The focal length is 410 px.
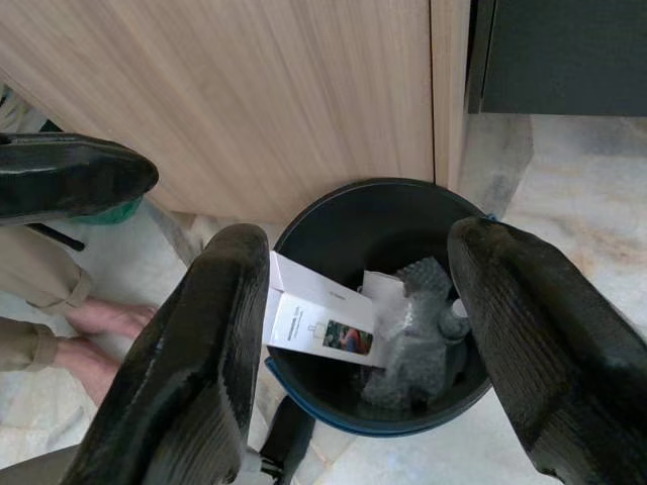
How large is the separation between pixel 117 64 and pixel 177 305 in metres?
0.455

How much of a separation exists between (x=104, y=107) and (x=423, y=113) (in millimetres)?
400

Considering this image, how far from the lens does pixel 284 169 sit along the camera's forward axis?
552mm

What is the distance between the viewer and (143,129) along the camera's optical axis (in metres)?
0.548

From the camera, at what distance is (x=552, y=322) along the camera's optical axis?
0.060 m

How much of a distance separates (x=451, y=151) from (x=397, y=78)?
12.3cm

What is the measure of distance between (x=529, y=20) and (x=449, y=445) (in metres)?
0.559

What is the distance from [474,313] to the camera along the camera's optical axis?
0.086m

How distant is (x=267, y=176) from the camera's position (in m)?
0.585

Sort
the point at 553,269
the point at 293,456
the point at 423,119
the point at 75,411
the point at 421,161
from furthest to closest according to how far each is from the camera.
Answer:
the point at 75,411 → the point at 293,456 → the point at 421,161 → the point at 423,119 → the point at 553,269

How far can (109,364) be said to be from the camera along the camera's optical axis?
0.764 m

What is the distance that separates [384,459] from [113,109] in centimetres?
62.0

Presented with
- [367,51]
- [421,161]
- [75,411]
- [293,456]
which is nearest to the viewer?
[367,51]

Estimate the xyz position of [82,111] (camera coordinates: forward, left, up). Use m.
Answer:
(0.543, 0.318, 0.171)

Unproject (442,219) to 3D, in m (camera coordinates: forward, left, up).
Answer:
(0.515, -0.154, 0.025)

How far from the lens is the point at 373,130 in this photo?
42.4 cm

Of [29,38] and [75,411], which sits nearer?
[29,38]

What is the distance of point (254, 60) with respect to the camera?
371 mm

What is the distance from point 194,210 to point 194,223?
0.062 m

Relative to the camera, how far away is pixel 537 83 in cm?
50.1

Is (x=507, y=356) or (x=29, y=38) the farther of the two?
(x=29, y=38)

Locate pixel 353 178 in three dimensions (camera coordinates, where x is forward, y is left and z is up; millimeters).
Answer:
(528, -42, 79)

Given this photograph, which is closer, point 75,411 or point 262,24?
point 262,24
